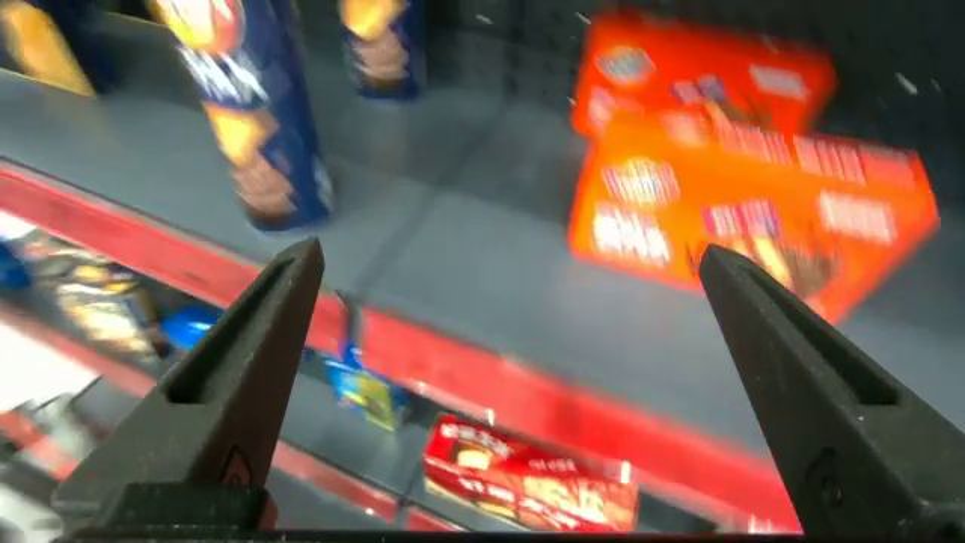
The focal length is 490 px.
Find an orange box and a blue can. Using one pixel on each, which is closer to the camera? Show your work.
Orange box: pixel (661, 65), depth ≈ 37.0 cm
Blue can: pixel (235, 32), depth ≈ 25.0 cm
Depths: 25.0 < 37.0
Closer to the camera: blue can
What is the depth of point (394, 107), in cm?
46.2
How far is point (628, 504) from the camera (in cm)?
50.5
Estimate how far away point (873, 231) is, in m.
0.251
